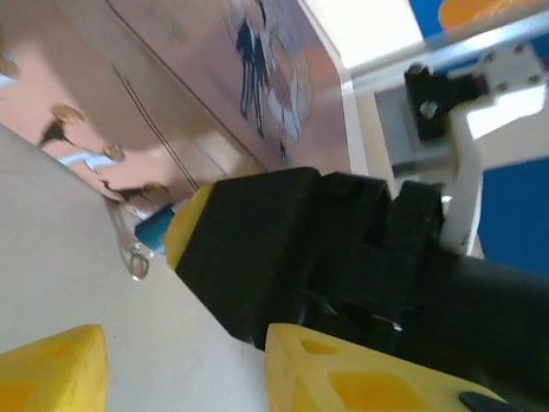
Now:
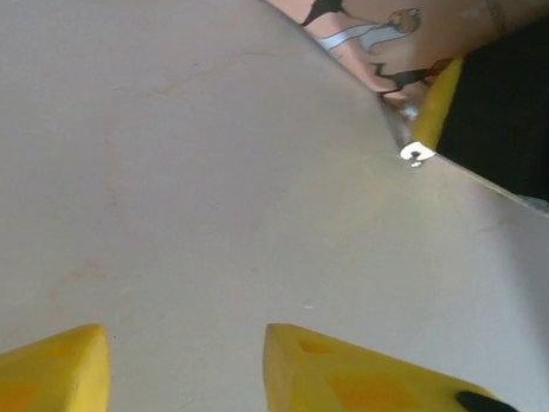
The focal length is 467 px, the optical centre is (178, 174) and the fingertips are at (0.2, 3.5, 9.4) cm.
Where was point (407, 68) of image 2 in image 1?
[125, 185]
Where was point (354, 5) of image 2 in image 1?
[74, 137]
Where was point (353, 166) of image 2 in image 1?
[93, 262]
